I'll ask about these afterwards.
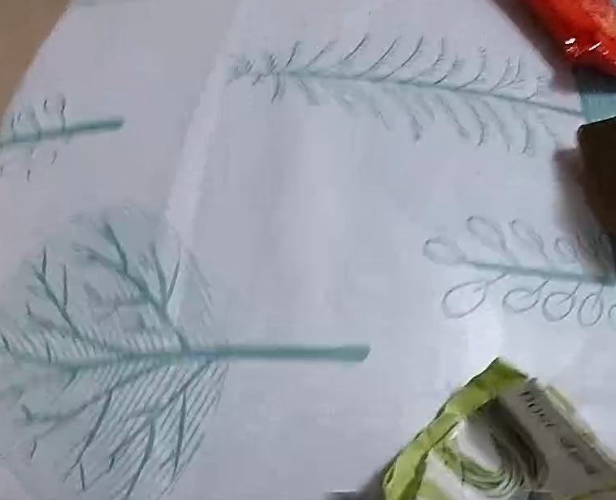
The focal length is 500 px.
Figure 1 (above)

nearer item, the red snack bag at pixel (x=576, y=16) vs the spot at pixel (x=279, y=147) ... the spot at pixel (x=279, y=147)
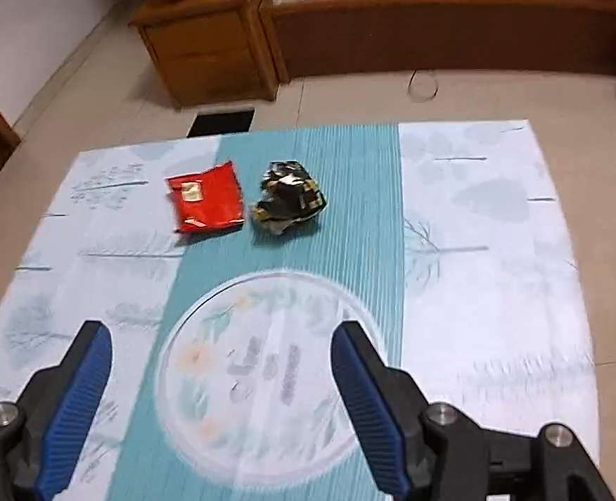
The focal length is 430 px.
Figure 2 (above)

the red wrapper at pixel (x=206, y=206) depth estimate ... 18.1 inches
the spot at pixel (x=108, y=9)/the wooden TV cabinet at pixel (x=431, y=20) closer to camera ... the wooden TV cabinet at pixel (x=431, y=20)
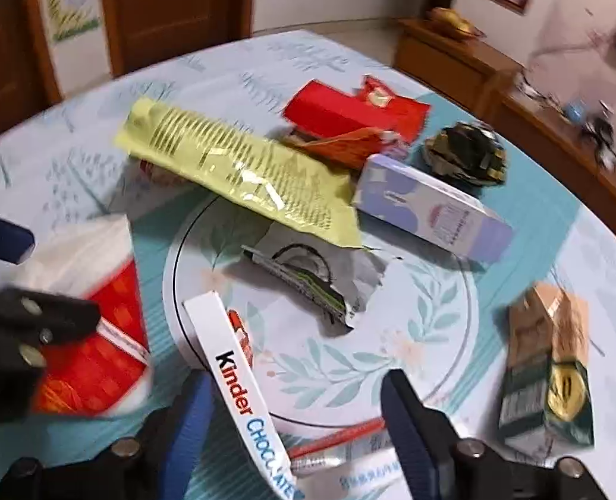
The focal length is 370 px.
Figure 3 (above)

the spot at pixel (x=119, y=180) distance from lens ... 10.0 inches
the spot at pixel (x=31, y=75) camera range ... 50.0 inches
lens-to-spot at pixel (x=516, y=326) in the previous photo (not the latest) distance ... 13.4 inches
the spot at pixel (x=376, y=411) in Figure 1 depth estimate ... 4.8 inches
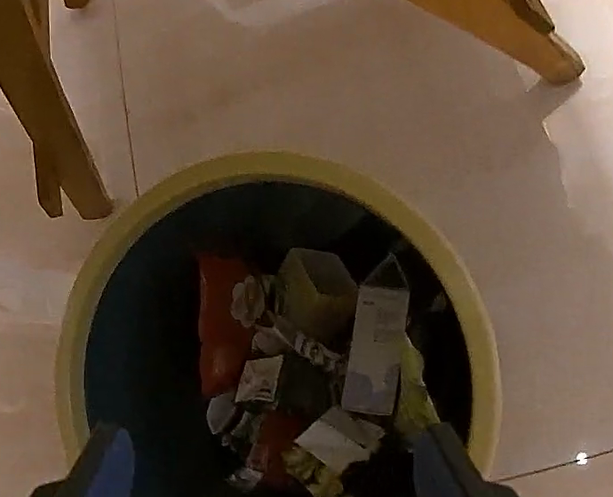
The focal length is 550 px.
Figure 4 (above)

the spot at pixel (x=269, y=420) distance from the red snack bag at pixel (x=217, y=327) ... 2.8 inches
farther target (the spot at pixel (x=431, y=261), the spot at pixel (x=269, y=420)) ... the spot at pixel (x=269, y=420)
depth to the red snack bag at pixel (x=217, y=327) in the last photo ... 13.8 inches
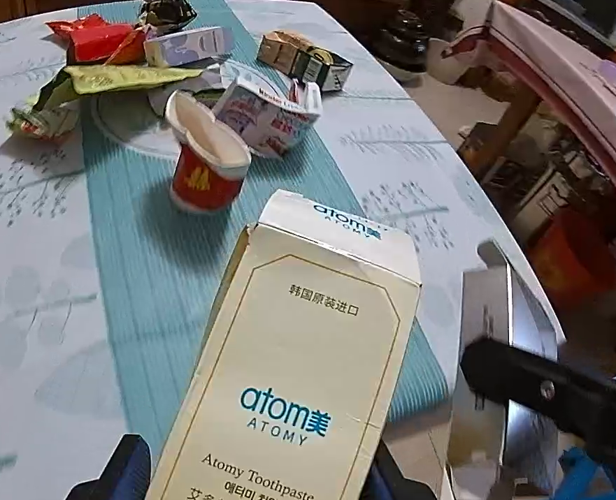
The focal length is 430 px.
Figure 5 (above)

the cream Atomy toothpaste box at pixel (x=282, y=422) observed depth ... 3.6 inches
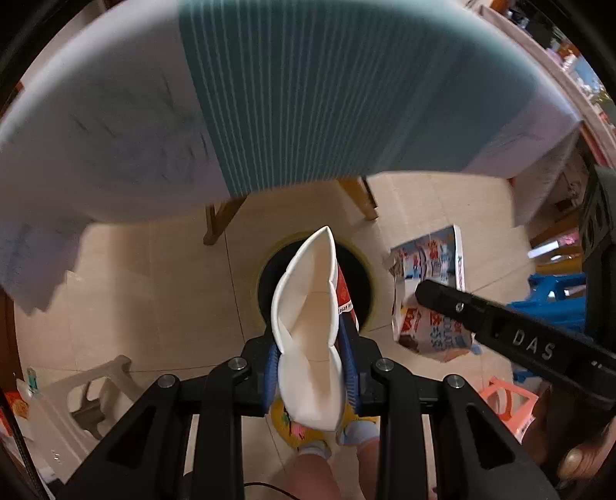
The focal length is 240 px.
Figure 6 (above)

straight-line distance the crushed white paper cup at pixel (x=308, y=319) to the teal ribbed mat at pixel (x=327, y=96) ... 4.2 inches
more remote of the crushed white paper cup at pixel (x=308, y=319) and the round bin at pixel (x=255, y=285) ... the round bin
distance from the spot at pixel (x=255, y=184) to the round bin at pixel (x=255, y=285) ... 10.8 inches
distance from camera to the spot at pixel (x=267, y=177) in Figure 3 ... 7.8 inches
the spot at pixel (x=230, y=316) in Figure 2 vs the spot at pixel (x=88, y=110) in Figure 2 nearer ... the spot at pixel (x=230, y=316) in Figure 2
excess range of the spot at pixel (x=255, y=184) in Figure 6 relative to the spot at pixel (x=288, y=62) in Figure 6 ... 3.3 inches
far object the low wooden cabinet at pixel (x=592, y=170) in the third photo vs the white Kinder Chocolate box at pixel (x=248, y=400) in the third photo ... the low wooden cabinet
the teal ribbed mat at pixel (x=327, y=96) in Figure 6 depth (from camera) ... 3.8 inches
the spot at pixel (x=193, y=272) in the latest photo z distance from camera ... 25.4 inches
